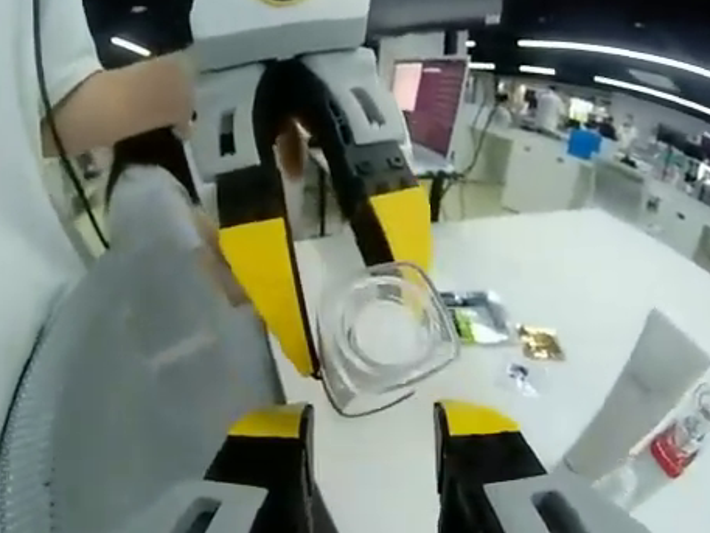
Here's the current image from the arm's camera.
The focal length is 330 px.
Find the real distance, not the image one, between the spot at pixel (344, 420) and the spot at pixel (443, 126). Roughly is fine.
Approx. 24 inches
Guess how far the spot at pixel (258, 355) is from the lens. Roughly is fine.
Approx. 15 inches
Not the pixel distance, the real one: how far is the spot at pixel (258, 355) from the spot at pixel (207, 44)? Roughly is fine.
Approx. 13 inches
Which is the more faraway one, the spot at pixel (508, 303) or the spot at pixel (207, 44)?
The spot at pixel (508, 303)
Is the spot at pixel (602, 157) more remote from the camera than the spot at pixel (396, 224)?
Yep
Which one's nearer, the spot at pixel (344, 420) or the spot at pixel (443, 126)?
The spot at pixel (344, 420)
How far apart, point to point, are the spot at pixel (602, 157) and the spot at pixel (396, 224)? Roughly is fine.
Approx. 86 inches
